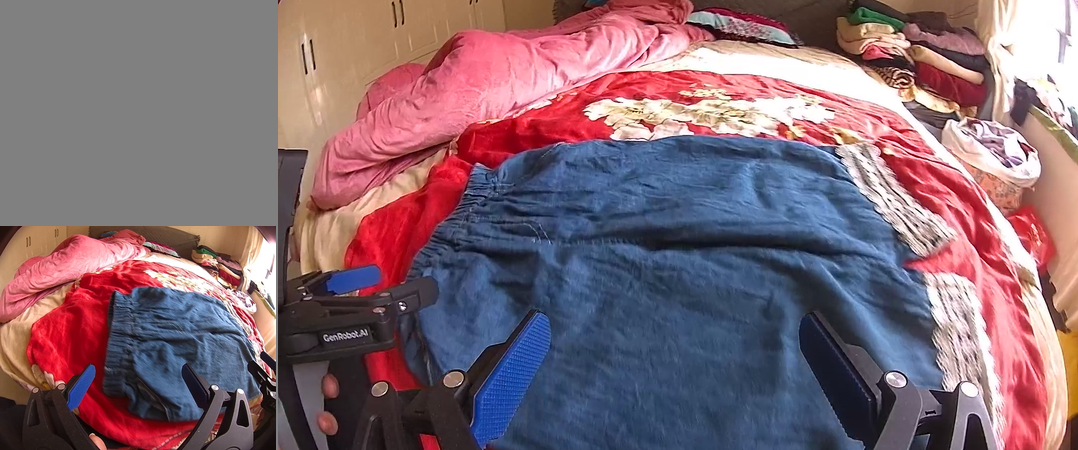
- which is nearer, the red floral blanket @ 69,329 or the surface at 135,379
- the surface at 135,379
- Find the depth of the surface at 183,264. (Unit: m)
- 0.775 meters
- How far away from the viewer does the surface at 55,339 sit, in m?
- 0.167 meters
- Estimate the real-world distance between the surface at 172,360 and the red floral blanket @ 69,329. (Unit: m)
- 0.202 meters
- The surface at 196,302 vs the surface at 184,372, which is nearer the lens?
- the surface at 184,372
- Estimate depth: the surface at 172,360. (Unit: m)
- 0.151 meters
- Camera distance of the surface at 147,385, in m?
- 0.121 meters
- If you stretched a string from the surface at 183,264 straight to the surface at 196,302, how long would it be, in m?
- 0.797 meters
